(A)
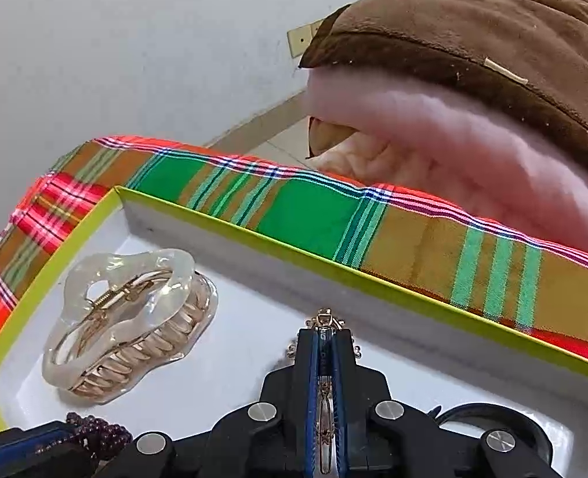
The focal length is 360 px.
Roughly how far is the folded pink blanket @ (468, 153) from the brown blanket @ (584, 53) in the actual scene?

Somewhere around 23.3 centimeters.

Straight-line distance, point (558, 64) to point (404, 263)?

Around 27.7 centimeters, point to point.

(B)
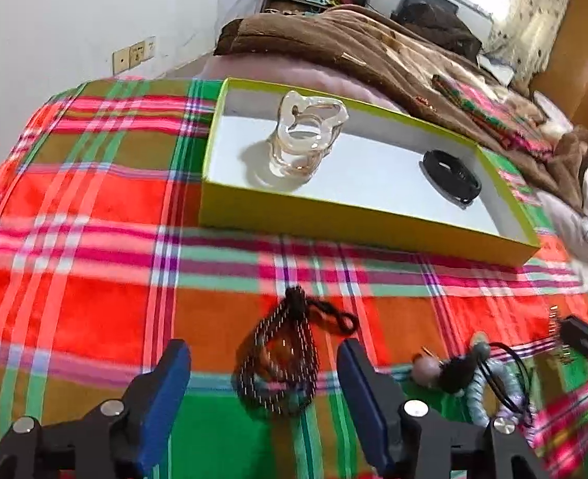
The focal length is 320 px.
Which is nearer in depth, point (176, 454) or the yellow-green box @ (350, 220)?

The closer one is point (176, 454).

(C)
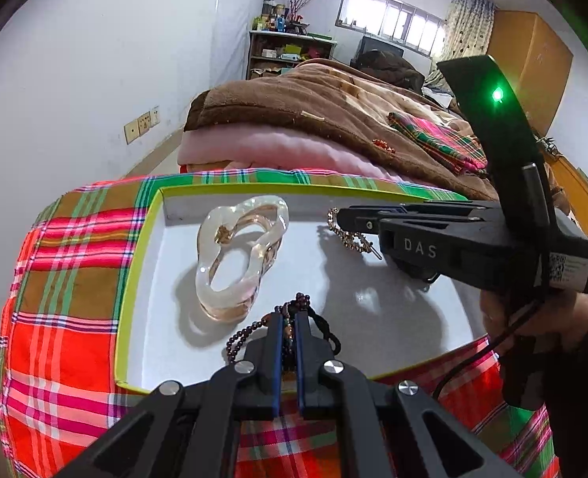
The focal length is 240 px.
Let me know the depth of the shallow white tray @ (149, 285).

Its depth is about 14.4 centimeters.

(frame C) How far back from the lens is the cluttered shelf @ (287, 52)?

The cluttered shelf @ (287, 52) sits about 172.4 centimeters away.

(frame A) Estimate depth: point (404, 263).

Depth: 15.8 centimeters.

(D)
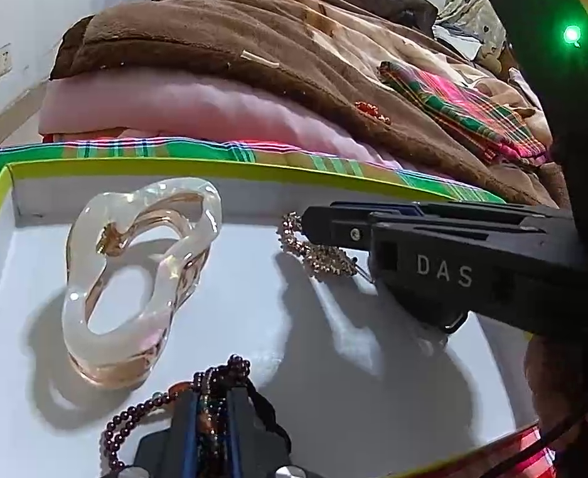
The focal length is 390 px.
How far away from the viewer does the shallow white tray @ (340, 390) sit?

The depth is 15.6 centimeters.

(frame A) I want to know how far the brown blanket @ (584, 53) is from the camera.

Around 25.7 centimeters.

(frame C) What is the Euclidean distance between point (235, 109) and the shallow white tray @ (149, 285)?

It's about 32.4 centimeters.

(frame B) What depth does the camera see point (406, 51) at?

Depth: 77.9 centimeters.

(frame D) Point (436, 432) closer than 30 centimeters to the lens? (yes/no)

yes

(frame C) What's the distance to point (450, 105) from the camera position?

Roughly 173.9 centimeters.

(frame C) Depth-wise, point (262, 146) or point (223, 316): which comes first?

The closer one is point (223, 316).

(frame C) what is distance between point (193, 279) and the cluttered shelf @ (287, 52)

Around 232.9 centimeters.

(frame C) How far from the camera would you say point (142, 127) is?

86.5 centimeters from the camera.

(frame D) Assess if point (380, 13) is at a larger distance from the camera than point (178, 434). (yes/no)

yes

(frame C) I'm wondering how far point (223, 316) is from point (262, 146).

It comes to 30.1 centimeters.

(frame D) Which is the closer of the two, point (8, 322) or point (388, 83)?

Point (8, 322) is the nearer one.

